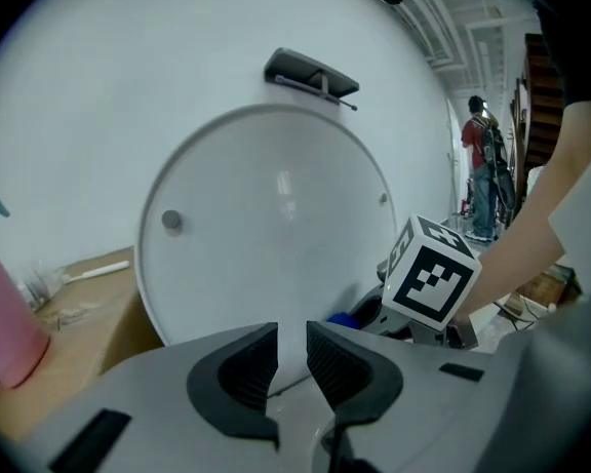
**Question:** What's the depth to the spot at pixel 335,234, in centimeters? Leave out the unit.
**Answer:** 20.5

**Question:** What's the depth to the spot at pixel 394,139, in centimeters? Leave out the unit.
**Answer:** 68.2

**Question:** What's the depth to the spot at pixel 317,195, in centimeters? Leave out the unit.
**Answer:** 18.0

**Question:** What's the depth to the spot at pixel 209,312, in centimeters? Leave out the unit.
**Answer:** 14.1

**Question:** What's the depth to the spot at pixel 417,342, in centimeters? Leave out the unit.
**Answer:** 10.1

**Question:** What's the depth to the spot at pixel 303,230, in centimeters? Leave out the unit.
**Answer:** 17.9

